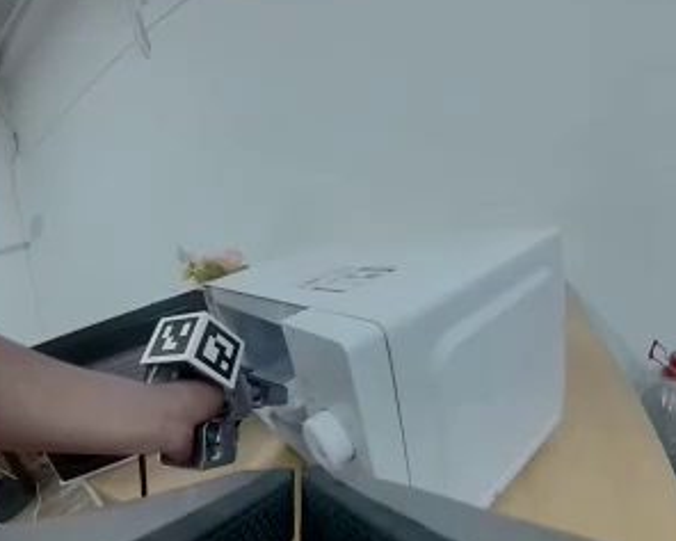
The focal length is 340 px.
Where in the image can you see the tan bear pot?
not visible
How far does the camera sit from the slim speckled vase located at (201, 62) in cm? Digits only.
not found
